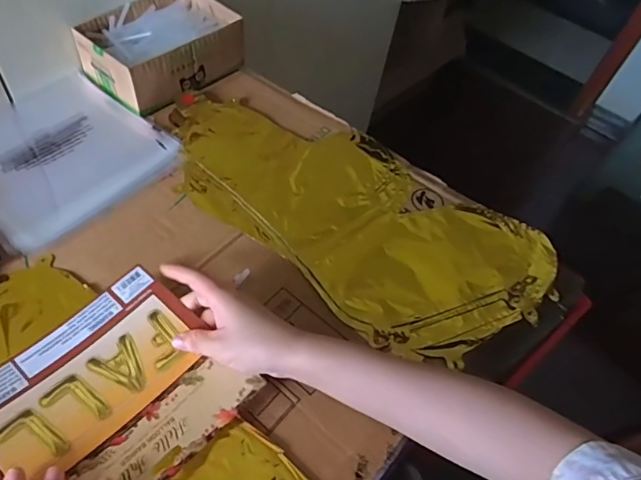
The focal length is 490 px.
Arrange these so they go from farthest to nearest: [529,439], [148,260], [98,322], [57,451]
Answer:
[148,260] > [98,322] > [529,439] > [57,451]

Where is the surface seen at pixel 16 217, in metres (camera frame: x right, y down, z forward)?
(-0.322, -0.024, 0.492)

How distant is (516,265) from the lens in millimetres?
554

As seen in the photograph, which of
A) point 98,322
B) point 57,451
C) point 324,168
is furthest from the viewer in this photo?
point 324,168

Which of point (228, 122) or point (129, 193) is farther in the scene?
point (228, 122)

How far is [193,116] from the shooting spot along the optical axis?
0.613 meters

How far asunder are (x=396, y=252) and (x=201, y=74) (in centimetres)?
35.3

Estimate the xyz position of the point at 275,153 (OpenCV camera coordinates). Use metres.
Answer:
(-0.057, -0.106, 0.600)

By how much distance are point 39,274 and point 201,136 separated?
9.78 inches

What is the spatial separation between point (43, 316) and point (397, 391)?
1.054 feet

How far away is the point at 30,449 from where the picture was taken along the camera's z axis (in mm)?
331

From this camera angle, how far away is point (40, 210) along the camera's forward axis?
505 mm

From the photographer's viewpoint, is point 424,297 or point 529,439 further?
point 424,297

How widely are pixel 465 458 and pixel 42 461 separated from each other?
0.312m

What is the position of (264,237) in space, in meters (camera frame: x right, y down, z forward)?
(-0.062, -0.003, 0.519)

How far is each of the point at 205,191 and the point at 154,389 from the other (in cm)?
24.1

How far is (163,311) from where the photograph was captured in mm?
424

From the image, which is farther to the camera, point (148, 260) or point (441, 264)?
point (441, 264)

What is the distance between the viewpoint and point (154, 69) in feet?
1.921

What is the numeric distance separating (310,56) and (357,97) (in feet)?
0.654

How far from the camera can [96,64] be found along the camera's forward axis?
1.986ft

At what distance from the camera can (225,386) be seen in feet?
1.301

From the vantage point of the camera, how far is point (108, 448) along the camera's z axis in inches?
13.66
